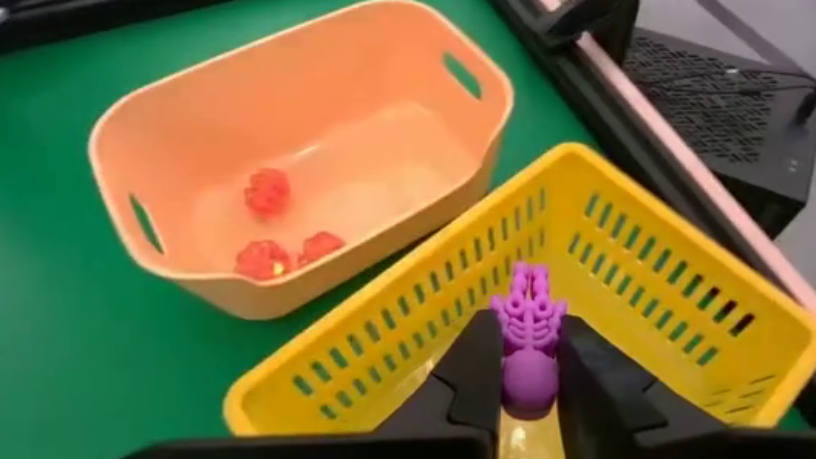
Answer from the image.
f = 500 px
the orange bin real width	155 mm
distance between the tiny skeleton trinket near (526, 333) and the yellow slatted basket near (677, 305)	118 mm
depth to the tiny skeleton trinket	100 mm
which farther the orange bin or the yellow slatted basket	the orange bin
